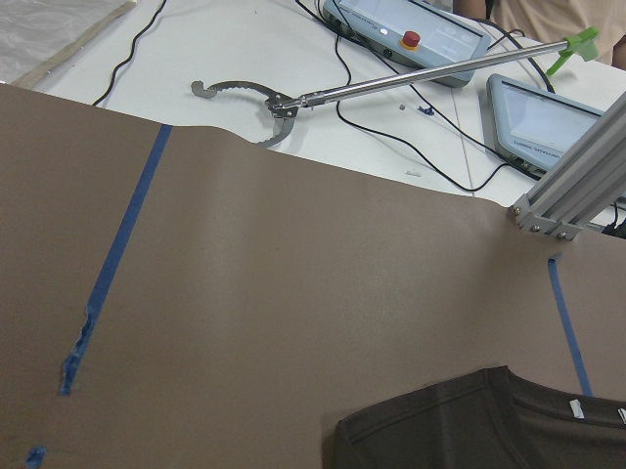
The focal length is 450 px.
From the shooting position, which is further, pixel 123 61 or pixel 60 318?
pixel 123 61

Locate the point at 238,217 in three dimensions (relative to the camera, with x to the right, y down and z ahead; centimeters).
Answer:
(-6.5, -1.7, 39.1)

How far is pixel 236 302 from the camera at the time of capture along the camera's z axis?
0.34 m

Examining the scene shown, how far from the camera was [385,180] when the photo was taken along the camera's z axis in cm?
47.1

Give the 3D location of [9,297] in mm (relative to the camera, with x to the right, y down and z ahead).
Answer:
(-202, 40, 301)

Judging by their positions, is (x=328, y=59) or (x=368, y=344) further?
(x=328, y=59)

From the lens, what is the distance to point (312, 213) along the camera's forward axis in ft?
1.37

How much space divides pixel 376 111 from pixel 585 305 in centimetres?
41.1

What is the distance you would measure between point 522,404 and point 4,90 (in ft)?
1.69

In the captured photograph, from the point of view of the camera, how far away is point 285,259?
38.0 cm

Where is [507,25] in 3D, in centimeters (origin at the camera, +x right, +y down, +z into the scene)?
(51.8, -56.6, 121.4)

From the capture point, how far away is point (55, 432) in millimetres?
264

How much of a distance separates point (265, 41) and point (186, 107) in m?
0.23

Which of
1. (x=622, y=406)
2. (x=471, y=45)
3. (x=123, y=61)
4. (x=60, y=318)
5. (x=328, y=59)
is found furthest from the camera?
(x=471, y=45)

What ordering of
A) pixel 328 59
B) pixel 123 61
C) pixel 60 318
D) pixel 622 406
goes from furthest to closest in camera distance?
pixel 328 59
pixel 123 61
pixel 622 406
pixel 60 318

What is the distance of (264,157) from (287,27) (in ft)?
1.50

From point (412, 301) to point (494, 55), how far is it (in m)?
0.58

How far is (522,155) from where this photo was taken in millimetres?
702

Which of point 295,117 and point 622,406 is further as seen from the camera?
point 295,117

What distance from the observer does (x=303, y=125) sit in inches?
25.48

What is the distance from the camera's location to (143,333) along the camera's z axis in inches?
12.28

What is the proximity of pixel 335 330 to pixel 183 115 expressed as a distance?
15.36 inches

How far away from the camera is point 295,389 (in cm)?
31.8
